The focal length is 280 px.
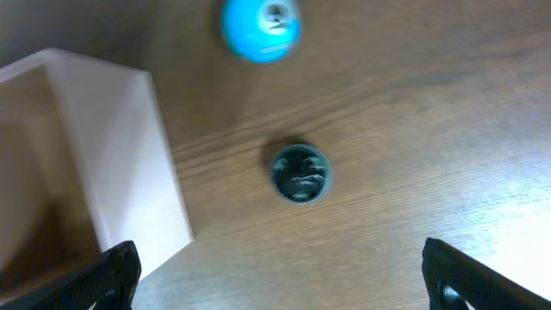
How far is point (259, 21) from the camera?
0.203 meters

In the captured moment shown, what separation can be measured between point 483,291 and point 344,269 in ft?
0.703

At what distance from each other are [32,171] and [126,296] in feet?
1.142

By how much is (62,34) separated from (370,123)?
35.3cm

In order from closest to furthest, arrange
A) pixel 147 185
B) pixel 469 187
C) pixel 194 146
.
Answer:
1. pixel 469 187
2. pixel 147 185
3. pixel 194 146

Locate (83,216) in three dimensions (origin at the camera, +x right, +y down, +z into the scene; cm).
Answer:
(-23.2, 7.7, 33.9)

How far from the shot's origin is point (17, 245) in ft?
1.005

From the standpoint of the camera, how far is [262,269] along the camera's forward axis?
288mm

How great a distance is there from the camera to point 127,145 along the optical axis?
0.247 meters

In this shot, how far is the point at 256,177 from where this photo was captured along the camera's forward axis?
0.909 feet

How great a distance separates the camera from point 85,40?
0.311m

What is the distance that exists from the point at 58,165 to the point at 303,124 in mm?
305

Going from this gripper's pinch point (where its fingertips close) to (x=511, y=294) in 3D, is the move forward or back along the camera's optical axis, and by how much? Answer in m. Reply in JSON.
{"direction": "back", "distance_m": 0.035}

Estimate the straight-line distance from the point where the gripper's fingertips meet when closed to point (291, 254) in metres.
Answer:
0.195

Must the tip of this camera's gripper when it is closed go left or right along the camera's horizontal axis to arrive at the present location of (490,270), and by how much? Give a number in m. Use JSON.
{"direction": "right", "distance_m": 0.055}

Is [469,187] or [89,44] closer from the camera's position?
[469,187]

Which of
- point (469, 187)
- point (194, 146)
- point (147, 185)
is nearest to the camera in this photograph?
point (469, 187)

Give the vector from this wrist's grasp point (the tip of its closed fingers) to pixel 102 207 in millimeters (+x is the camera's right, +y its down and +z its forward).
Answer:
(-128, 5, 115)

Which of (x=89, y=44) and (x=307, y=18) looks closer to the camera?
(x=307, y=18)

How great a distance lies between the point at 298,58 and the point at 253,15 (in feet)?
0.213

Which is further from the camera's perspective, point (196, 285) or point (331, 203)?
point (196, 285)

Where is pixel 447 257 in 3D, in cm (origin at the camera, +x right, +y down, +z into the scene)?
(5.1, 3.0, 8.1)

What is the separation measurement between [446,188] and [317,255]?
0.130 meters

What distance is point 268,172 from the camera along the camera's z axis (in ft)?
0.898

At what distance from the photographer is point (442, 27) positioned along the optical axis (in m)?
0.223

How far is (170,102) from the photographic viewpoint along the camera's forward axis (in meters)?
0.292

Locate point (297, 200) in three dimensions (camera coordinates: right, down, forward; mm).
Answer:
(22, 41, 246)
